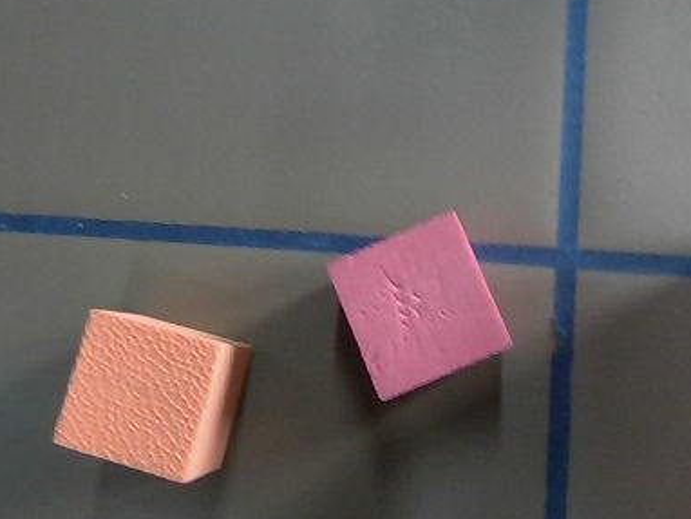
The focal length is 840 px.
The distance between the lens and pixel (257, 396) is 0.411 meters.
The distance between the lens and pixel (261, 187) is 0.423 meters.
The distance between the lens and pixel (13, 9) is 0.449 meters.
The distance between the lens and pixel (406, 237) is 0.354 meters.
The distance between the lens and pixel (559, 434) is 0.394 meters.
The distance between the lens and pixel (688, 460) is 0.386 meters.
